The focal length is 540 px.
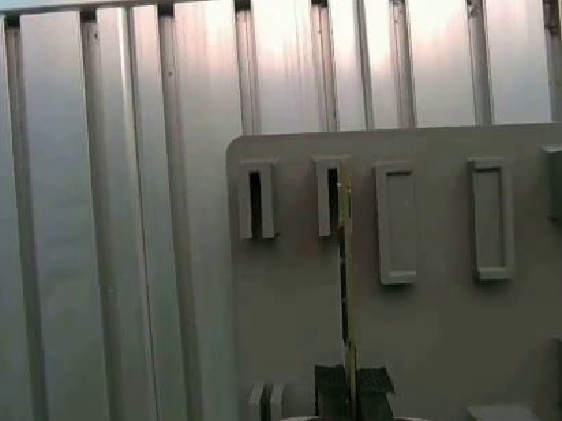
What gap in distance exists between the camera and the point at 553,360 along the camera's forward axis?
26.5 centimetres

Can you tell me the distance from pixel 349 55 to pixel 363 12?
23mm

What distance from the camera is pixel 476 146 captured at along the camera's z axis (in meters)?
0.262

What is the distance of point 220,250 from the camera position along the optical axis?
0.280 metres

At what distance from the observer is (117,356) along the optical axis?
0.287m

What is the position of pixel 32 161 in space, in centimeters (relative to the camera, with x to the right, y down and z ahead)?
(-12.8, -2.6, 28.5)

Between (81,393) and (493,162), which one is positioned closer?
(493,162)

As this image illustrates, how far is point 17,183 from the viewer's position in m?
0.287

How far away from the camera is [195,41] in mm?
278

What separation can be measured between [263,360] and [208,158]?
0.106m

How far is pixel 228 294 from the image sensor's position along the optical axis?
0.281m

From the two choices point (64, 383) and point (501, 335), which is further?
point (64, 383)

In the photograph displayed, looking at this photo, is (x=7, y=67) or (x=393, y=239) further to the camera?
(x=7, y=67)

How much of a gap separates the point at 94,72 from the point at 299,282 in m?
0.152

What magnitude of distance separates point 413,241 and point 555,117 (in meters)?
0.101

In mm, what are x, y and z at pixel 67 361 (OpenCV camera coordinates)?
(-109, 78, 288)

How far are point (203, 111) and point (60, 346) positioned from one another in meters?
0.142

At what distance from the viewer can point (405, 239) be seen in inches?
10.16

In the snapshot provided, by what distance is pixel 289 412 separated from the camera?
27.3cm

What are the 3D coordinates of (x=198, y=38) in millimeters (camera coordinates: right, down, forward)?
(-42, -89, 278)

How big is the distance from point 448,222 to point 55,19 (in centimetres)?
22.6
